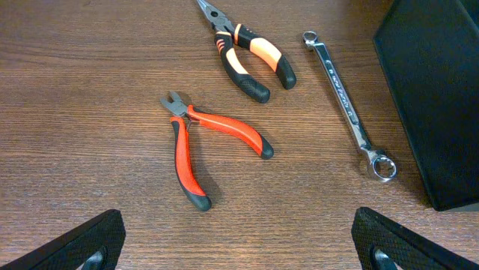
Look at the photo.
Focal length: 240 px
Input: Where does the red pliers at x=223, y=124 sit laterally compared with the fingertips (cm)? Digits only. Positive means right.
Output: -1.3
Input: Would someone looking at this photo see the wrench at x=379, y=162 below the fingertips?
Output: No.
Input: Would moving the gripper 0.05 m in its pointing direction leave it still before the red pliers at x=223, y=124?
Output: Yes.
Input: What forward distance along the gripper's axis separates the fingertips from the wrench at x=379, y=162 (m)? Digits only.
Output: 0.094
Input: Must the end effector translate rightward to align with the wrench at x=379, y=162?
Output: Yes.
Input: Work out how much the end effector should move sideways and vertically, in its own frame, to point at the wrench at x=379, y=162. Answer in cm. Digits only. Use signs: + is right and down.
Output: [11.3, 3.3]
